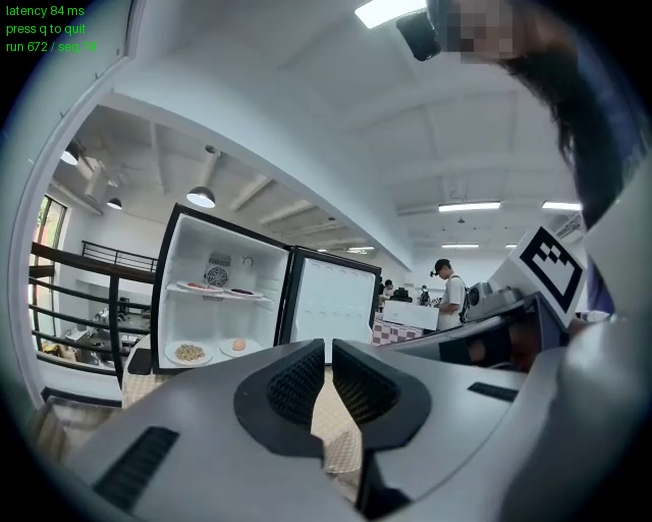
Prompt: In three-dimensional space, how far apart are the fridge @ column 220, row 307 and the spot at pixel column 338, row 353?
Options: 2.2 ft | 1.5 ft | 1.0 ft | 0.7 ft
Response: 2.2 ft

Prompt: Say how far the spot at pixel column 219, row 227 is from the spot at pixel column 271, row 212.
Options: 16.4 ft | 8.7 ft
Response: 16.4 ft

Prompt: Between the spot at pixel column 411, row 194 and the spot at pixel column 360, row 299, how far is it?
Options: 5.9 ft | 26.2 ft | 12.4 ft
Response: 12.4 ft

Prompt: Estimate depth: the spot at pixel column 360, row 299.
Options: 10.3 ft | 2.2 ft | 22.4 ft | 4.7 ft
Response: 2.2 ft

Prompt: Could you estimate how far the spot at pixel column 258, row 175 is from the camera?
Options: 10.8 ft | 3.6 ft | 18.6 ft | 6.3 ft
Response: 10.8 ft

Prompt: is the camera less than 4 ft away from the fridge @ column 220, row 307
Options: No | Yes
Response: Yes

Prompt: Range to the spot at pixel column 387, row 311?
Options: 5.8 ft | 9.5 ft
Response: 5.8 ft

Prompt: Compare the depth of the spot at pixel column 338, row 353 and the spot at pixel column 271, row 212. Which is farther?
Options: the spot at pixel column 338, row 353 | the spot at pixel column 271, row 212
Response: the spot at pixel column 271, row 212

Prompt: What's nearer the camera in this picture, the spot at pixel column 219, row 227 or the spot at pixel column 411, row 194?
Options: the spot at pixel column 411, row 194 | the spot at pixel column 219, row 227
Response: the spot at pixel column 219, row 227

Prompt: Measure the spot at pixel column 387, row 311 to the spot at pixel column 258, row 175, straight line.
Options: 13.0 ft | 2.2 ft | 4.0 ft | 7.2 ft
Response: 13.0 ft

